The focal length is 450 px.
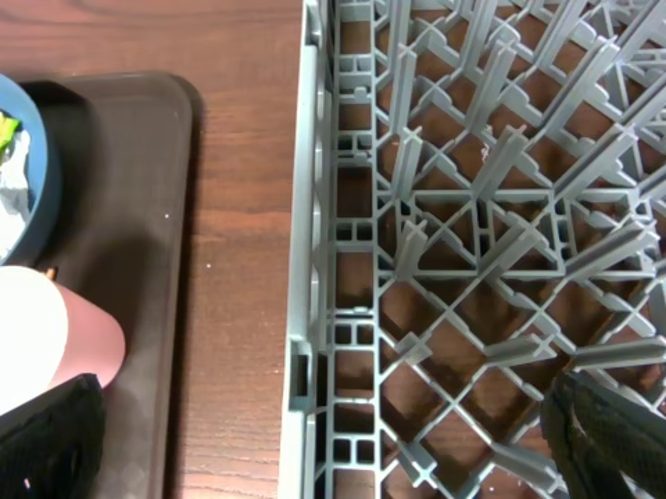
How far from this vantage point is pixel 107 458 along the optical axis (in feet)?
0.906

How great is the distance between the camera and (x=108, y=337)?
0.880 ft

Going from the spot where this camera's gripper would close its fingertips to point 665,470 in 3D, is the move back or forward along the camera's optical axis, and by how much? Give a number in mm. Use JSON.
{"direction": "back", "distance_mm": 26}

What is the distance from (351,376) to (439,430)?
61 mm

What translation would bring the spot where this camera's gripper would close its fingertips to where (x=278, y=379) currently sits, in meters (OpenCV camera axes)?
(-0.032, 0.048, 0.191)

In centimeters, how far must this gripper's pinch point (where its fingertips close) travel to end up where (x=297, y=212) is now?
12.9

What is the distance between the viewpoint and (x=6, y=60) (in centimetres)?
37.8

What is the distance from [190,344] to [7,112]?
0.755 feet

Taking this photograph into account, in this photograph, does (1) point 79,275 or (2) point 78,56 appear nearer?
(1) point 79,275

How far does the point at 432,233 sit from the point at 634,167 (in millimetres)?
139

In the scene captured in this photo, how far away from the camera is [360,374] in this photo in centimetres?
28.1

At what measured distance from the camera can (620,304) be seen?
27.0cm

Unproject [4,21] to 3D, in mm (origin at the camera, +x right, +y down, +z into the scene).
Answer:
(-296, -206, 391)

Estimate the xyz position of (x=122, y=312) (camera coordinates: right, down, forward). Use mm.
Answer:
(-144, 43, 304)

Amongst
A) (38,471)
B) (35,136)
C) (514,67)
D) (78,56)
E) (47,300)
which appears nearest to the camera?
(38,471)

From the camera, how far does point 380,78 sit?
1.081ft

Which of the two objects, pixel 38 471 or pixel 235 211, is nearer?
pixel 38 471

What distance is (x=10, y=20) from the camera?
1.283 feet

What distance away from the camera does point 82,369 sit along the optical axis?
23.6 cm

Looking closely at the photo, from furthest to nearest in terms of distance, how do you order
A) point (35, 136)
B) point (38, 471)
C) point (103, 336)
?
point (35, 136)
point (103, 336)
point (38, 471)

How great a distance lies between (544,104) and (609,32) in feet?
0.234

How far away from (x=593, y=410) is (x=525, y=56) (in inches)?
12.48

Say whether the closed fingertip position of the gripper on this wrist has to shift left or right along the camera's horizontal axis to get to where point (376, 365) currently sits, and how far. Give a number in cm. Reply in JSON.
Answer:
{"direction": "right", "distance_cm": 2.9}

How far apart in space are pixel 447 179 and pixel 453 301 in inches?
3.31

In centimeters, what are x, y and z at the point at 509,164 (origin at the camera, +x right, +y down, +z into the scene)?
(9.7, -4.7, 25.0)

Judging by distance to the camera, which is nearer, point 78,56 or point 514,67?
point 514,67

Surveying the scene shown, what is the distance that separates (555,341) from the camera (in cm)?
27.4
